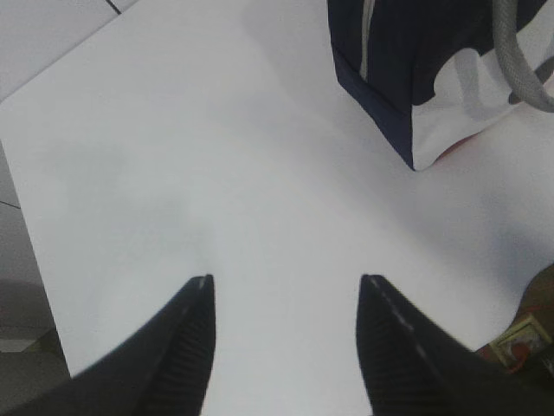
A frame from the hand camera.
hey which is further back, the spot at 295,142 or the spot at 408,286 The spot at 295,142 is farther.
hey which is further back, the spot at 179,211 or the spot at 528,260 The spot at 179,211 is farther.
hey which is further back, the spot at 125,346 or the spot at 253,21 The spot at 253,21 is farther.
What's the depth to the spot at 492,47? Roughly 297 millimetres.
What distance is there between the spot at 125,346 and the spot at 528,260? Around 375 millimetres, point to point.
